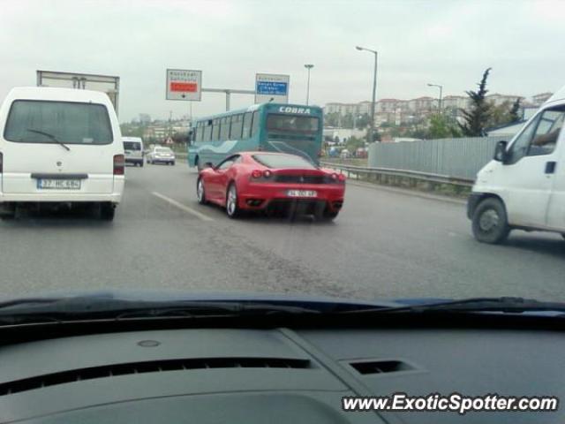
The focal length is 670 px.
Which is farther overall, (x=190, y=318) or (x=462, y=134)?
(x=462, y=134)

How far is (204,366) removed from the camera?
243 centimetres

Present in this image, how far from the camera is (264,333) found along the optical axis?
2891 mm

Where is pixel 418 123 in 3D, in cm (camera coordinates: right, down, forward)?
(1149, -753, 5653)

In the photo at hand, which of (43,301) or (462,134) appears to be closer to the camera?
(43,301)

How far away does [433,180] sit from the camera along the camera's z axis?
75.0 ft

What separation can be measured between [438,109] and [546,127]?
43584 mm

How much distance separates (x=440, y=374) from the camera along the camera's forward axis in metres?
2.49

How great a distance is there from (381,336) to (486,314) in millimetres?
593

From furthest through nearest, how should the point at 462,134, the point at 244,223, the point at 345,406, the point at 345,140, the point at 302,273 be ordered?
1. the point at 345,140
2. the point at 462,134
3. the point at 244,223
4. the point at 302,273
5. the point at 345,406

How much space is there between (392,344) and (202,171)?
1212 cm

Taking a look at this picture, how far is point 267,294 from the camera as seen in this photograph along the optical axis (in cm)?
335

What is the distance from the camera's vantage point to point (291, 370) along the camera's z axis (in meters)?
2.37

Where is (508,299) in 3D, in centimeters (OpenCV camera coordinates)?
(116, 45, 343)

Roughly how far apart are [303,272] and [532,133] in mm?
4013

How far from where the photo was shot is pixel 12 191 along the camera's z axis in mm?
9711

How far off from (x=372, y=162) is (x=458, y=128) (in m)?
13.3

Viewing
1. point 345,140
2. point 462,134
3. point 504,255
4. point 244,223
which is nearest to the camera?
point 504,255

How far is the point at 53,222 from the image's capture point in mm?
10789

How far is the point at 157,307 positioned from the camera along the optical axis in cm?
296

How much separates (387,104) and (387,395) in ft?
253

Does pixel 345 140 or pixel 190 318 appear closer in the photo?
pixel 190 318

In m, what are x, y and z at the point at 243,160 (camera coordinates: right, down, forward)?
(-0.74, -0.97, 12.58)
